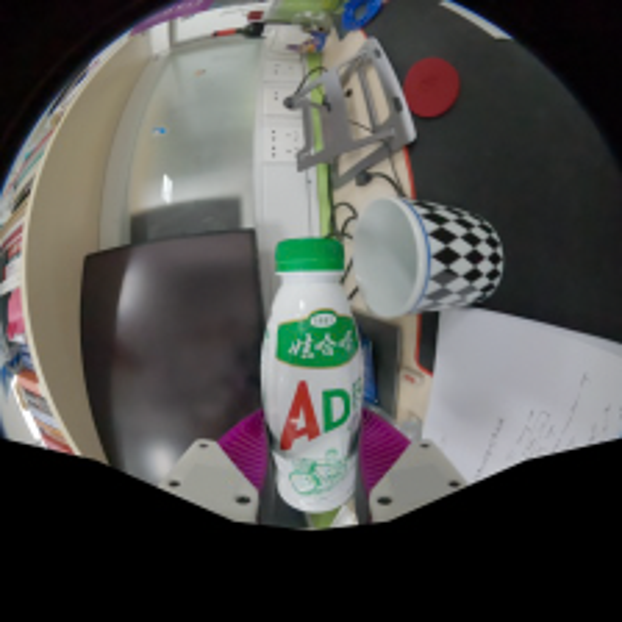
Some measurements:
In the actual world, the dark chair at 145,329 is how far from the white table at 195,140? 37 cm.
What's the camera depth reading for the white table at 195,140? 35 cm.
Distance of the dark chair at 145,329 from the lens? 28 cm.
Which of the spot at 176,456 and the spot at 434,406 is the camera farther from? The spot at 176,456.
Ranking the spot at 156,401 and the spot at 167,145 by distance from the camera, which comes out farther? The spot at 167,145.
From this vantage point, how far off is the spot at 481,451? 15 cm.
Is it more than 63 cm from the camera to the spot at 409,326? No.
